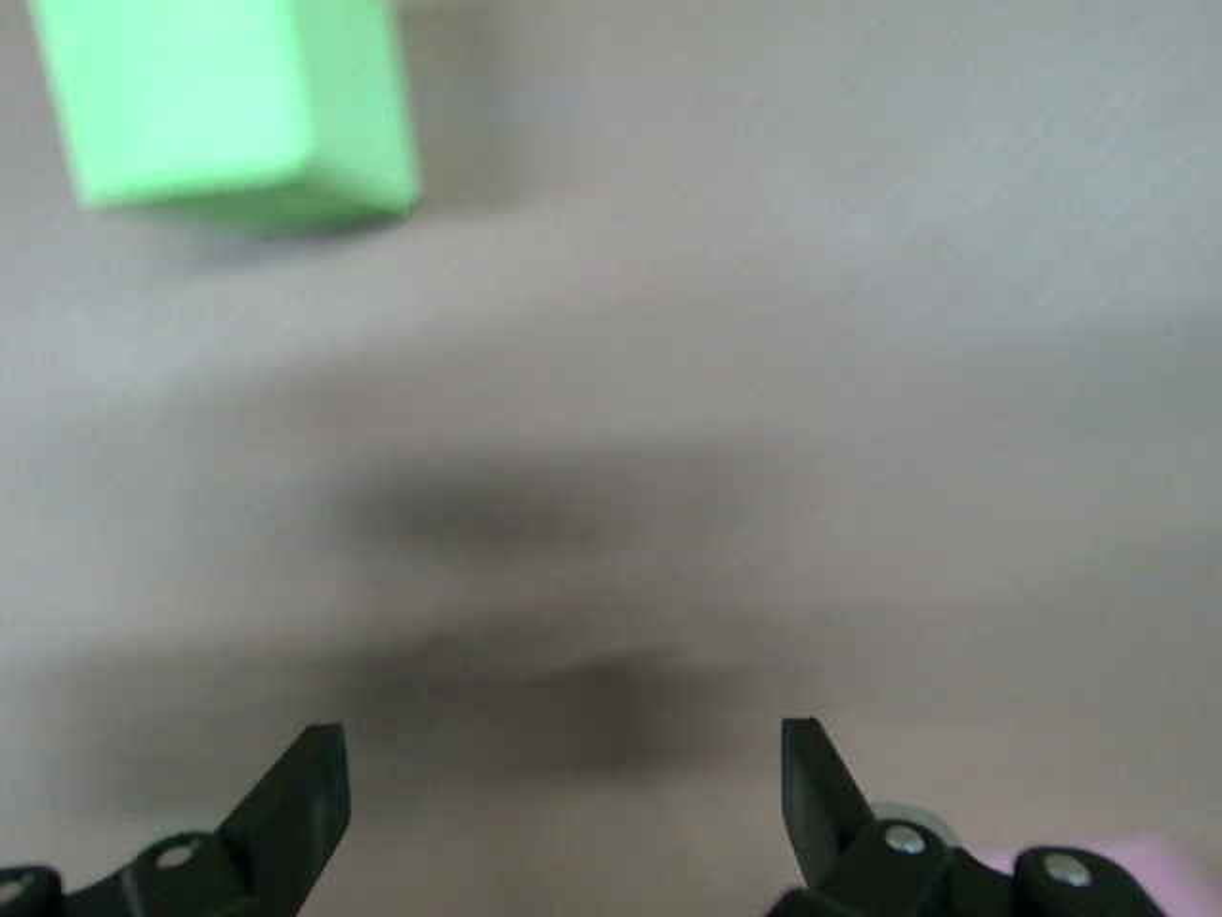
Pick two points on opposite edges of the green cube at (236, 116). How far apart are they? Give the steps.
Actual size ≈ 8.6 cm
Opposite edges: (56, 116), (411, 116)
Size in the image = 411 − 56 = 355 px
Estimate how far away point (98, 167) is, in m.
0.162
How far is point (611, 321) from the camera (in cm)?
21.8
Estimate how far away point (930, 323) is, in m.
0.204
